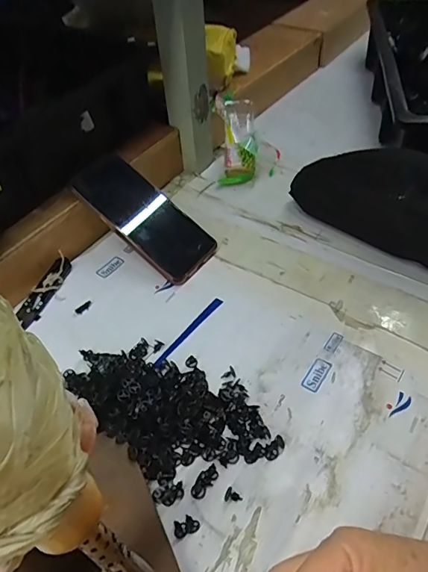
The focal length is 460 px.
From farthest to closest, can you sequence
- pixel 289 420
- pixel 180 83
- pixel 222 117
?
1. pixel 222 117
2. pixel 180 83
3. pixel 289 420

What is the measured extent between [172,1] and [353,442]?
49.2cm

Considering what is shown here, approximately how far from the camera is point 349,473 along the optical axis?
13.55 inches

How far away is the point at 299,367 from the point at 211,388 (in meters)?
0.082

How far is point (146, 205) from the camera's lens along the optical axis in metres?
0.519

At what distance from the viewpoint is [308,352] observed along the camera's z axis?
42.0 centimetres

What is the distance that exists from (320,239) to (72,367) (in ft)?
0.999

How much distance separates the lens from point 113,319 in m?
0.463

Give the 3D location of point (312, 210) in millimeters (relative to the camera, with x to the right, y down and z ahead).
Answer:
(117, -90, 543)

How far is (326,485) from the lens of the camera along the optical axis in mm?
340

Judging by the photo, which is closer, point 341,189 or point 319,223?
point 341,189

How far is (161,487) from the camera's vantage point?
0.342 m

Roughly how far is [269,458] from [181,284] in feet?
0.683

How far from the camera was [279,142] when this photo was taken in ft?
2.396

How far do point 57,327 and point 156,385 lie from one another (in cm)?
13.2

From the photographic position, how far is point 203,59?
57.2 centimetres

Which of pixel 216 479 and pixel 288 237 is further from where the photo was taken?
pixel 288 237

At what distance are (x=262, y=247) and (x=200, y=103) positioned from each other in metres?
0.219

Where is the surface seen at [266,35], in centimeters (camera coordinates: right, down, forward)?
(10.0, -47.6, 87.0)

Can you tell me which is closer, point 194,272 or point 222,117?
point 194,272

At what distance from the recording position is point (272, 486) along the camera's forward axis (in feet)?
1.116

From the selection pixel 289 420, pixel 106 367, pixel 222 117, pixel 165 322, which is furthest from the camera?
pixel 222 117

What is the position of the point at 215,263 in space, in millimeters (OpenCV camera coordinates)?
(2, -25, 513)
